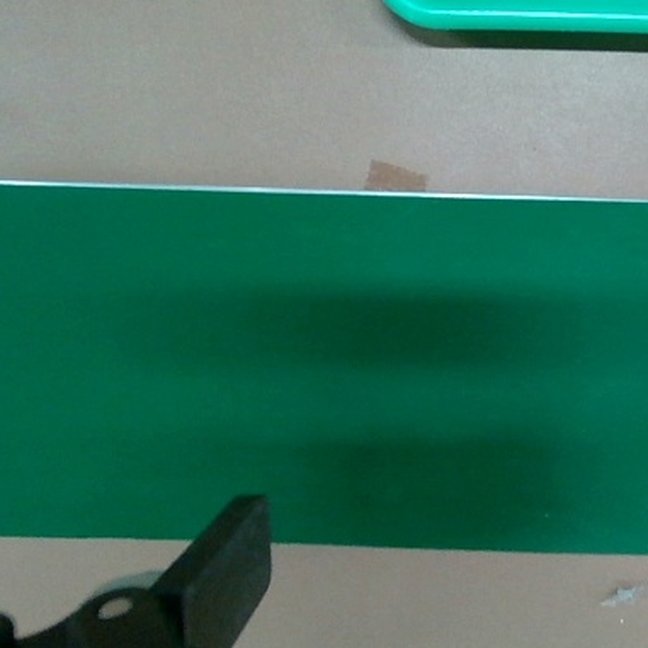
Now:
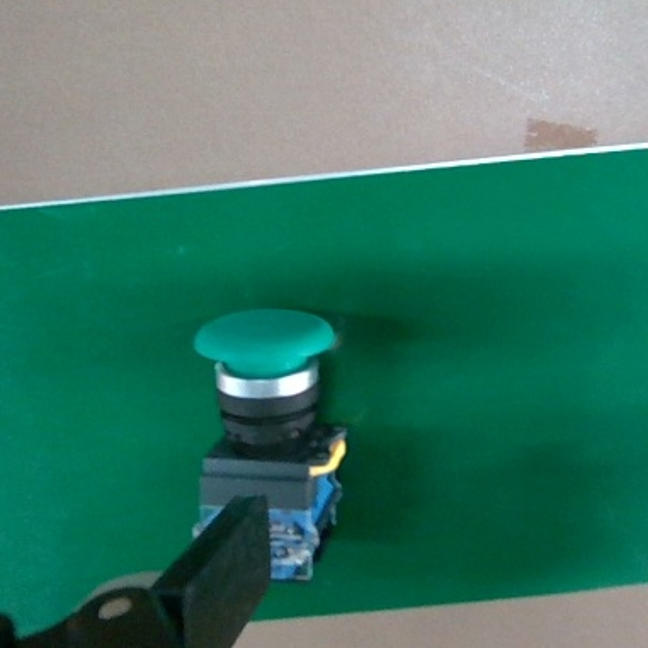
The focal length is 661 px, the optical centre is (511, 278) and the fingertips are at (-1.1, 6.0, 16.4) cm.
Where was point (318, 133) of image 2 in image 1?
[202, 150]
